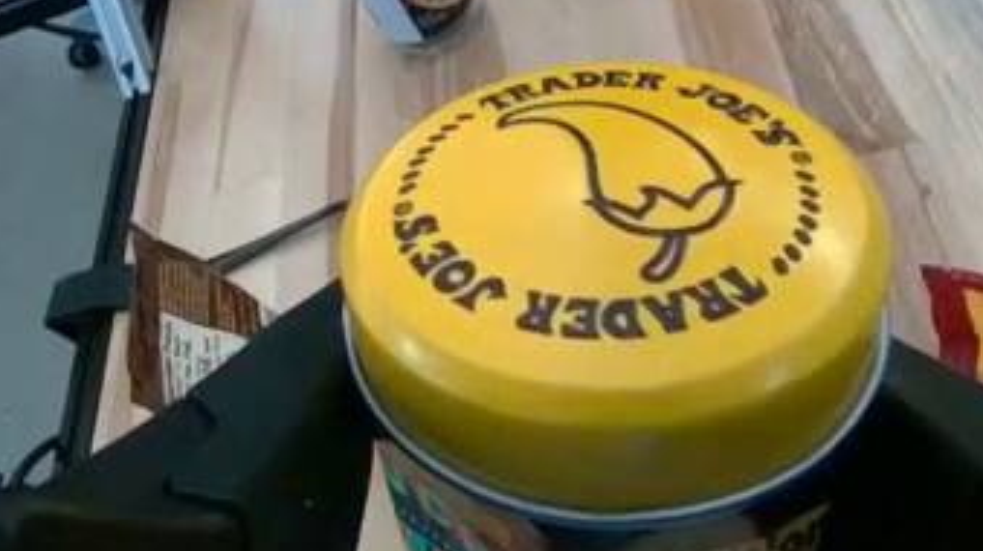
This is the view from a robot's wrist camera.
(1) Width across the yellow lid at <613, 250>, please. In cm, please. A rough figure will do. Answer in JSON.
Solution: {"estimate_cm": 4}
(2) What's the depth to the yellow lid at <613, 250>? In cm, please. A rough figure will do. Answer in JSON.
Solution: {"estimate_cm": 8}
